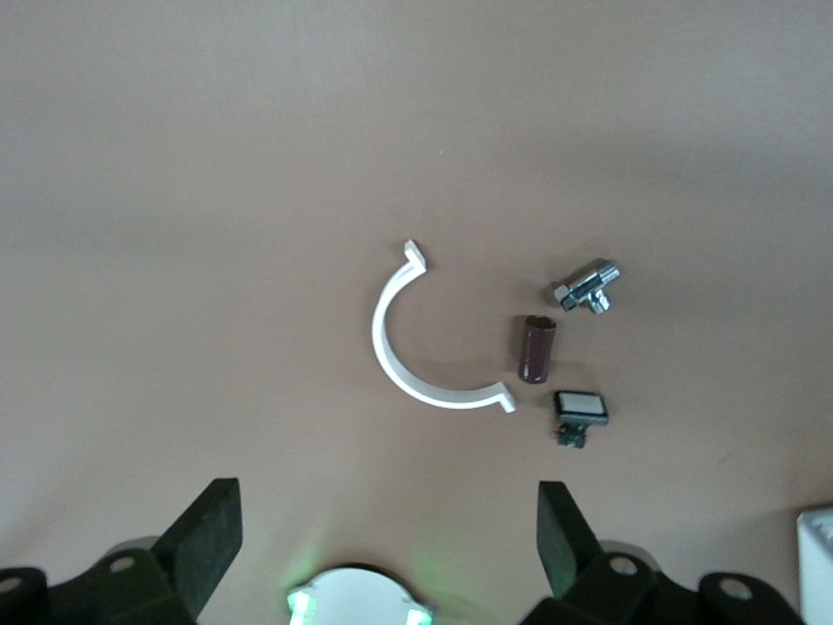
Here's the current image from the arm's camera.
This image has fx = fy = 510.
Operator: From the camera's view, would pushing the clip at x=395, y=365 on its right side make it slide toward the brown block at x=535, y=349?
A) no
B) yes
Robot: A)
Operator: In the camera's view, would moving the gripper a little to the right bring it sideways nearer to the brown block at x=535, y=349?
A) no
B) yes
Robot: B)
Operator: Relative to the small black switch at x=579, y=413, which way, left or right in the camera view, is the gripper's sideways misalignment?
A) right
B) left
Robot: B)
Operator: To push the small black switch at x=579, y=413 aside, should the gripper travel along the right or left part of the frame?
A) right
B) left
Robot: A)
